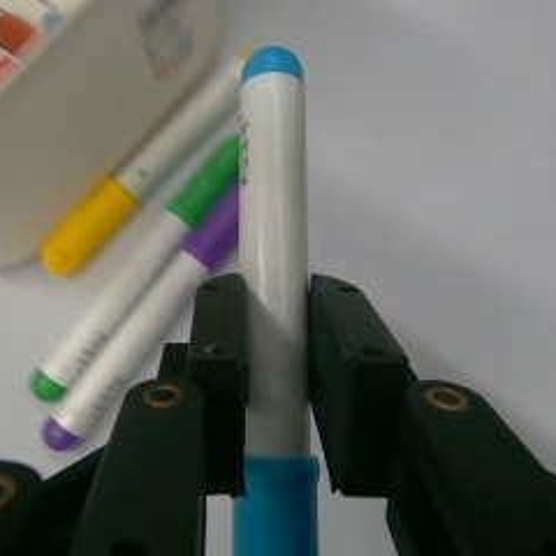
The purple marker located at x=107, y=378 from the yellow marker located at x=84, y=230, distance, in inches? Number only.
2.5
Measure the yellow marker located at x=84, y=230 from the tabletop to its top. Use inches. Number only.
0.6
